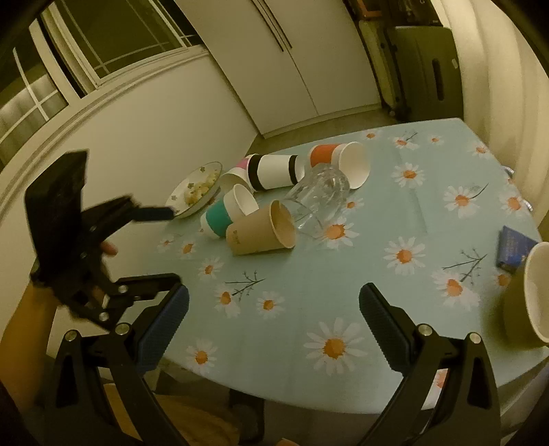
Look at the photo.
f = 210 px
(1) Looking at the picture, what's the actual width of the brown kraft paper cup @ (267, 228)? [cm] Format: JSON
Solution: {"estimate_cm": 5.7}
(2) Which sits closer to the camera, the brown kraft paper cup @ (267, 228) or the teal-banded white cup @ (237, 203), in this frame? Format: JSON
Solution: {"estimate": "brown kraft paper cup"}
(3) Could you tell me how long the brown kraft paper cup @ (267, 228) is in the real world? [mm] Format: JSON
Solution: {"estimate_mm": 99}
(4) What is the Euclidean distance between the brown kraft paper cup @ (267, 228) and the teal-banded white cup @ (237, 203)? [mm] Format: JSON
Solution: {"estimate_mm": 83}
